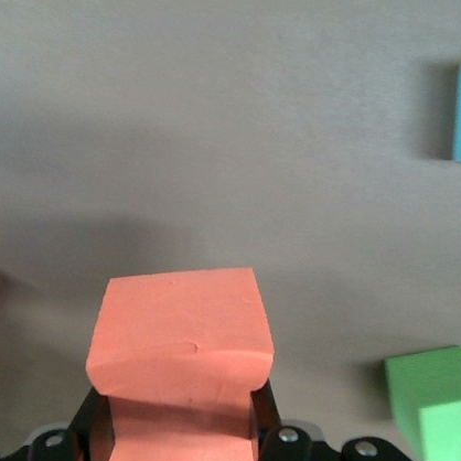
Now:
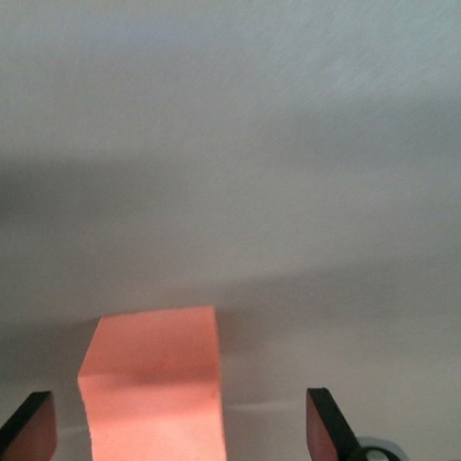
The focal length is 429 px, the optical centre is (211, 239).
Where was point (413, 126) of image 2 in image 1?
[181, 95]
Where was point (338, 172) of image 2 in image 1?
[116, 106]
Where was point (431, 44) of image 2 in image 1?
[211, 39]
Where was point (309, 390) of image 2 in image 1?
on the gripper
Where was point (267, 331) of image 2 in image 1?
[30, 210]
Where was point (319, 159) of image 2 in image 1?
[105, 90]
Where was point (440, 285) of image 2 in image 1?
[173, 231]
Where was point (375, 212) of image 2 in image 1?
[137, 150]
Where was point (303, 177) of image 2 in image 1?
[90, 98]
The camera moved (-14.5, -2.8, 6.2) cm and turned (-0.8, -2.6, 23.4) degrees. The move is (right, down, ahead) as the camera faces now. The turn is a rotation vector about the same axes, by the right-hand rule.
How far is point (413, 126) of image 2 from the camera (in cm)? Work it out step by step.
Same point in image 1: (181, 95)
Lens distortion: small
With the camera's turn undone = (181, 95) rotated by (0.8, 2.6, -23.4) degrees = (144, 109)
Parallax in x = 144 - 413 = -269 px
Pixels from centre = 144 - 211 = -67 px
Depth = (focal length * move right - pixels from centre * move ahead) / parallax = (429 * (-14.5) - (-67) * 6.2) / (-269) = (-6220.5 - (-415.4)) / (-269) = -5805.1 / (-269) = 21.6 cm
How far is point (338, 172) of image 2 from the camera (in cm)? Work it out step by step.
Same point in image 1: (116, 106)
Lens distortion: small
With the camera's turn undone = (116, 106) rotated by (0.8, 2.6, -23.4) degrees = (90, 146)
Parallax in x = 90 - 338 = -248 px
Pixels from centre = 90 - 211 = -121 px
Depth = (focal length * move right - pixels from centre * move ahead) / parallax = (429 * (-14.5) - (-121) * 6.2) / (-248) = (-6220.5 - (-750.2)) / (-248) = -5470.3 / (-248) = 22.1 cm
